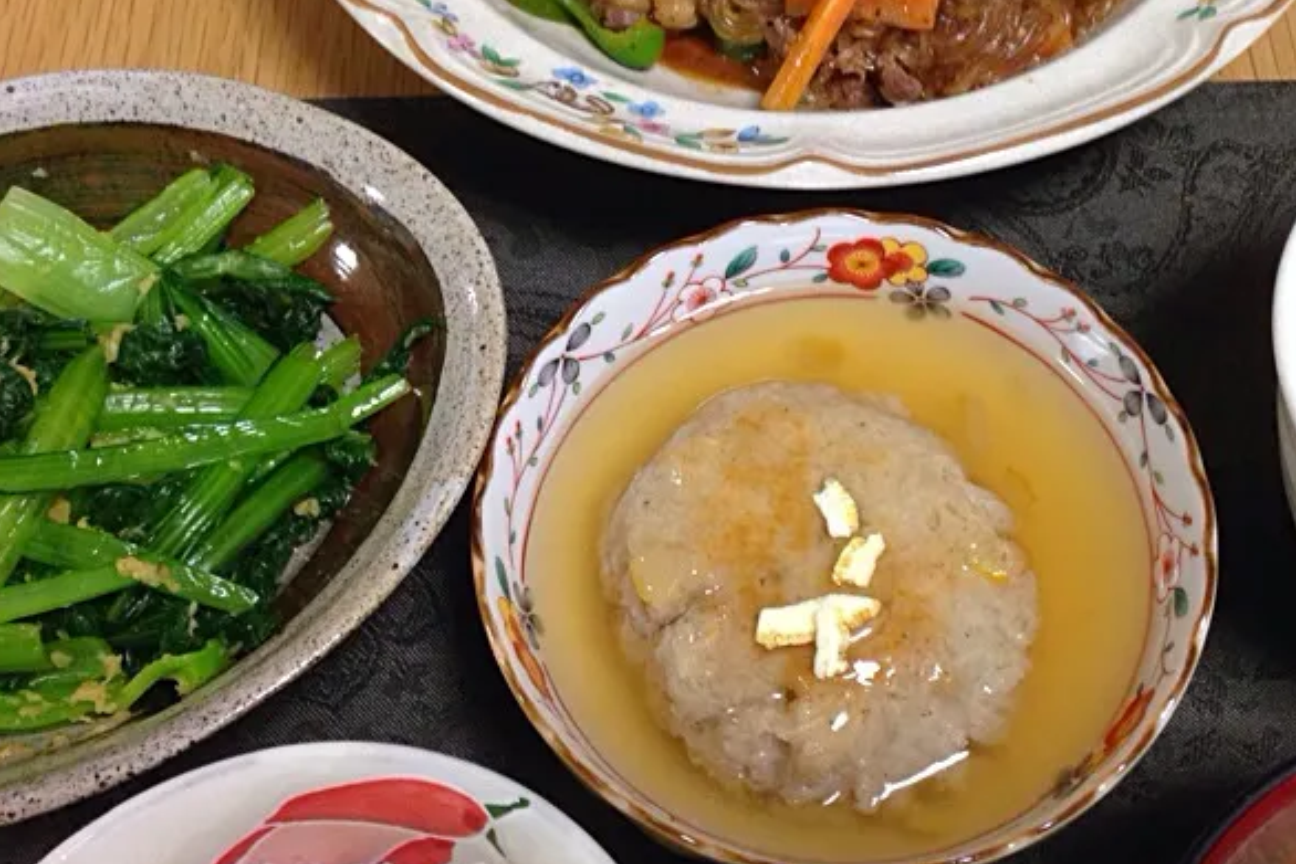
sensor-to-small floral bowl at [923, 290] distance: 0.336 m
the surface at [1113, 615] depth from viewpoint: 0.310 m
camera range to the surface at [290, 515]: 0.327 m
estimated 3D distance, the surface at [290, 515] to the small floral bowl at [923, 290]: 0.121 m
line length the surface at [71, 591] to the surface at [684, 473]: 0.105 m
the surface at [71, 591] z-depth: 0.310 m
